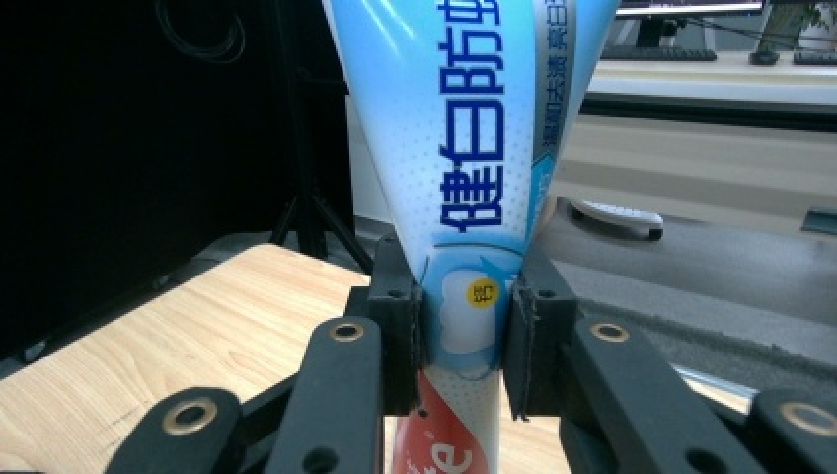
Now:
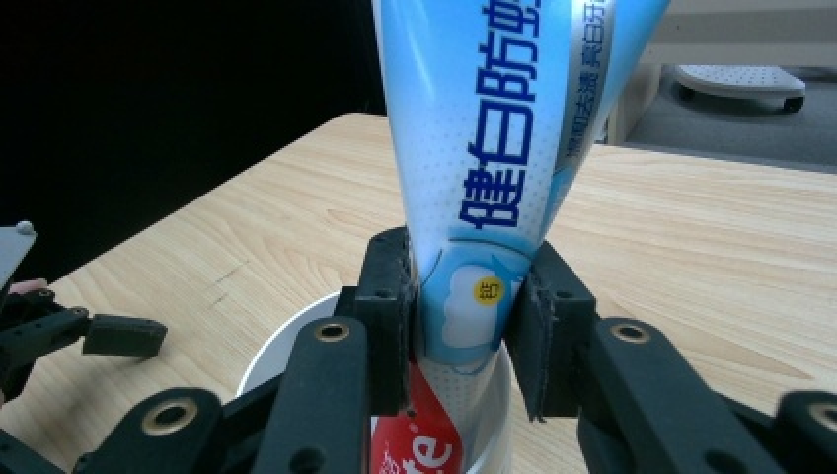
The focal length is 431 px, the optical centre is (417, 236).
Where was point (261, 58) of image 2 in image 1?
[194, 150]
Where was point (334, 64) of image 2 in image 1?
[267, 159]
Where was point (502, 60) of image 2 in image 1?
moved
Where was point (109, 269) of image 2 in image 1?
[1, 402]
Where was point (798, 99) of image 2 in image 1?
[659, 231]
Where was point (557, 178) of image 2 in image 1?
moved
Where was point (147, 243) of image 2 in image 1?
[45, 374]
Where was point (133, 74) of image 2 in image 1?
[55, 158]
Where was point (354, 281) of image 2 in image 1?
hidden
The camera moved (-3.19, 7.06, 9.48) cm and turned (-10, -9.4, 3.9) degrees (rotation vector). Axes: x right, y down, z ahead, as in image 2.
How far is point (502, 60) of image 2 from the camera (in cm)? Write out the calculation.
In image 1: it moved, so can't triangulate
Estimated depth ≈ 6.7 cm
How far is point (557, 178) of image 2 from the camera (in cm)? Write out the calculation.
In image 1: it moved, so can't triangulate
Estimated depth ≈ 7.5 cm
